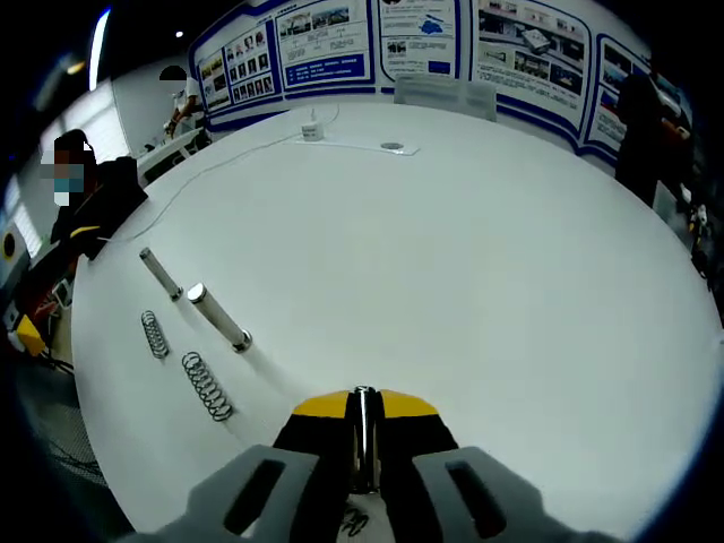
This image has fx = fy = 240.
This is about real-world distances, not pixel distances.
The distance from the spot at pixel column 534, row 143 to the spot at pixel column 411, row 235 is 67.0 cm.
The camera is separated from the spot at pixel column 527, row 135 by 57.1 cm.
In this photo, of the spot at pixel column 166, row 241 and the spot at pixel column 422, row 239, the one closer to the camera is the spot at pixel column 422, row 239.
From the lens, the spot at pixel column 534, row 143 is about 49.8 cm away.
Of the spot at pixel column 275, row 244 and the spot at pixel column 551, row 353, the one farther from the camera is the spot at pixel column 275, row 244.
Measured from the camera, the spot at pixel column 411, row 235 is 20.5 cm away.
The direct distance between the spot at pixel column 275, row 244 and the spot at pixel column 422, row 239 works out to 13.3 cm.
